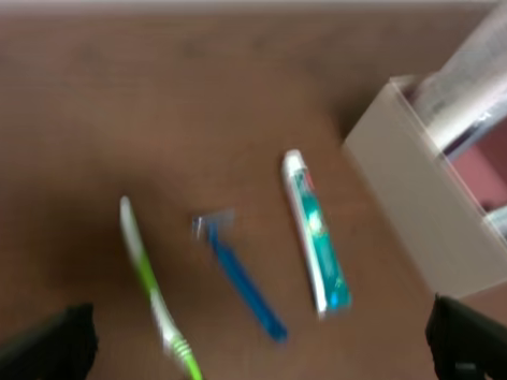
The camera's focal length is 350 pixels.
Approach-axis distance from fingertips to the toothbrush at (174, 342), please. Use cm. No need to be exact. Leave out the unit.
10
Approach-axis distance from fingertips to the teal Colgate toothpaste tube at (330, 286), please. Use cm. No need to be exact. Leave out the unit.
16
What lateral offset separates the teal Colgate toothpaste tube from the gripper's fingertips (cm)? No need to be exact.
right: 6
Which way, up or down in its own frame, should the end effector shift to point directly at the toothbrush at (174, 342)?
down
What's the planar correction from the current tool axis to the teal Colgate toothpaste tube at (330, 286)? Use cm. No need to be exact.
right: 6, then down: 12
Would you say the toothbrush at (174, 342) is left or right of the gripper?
left
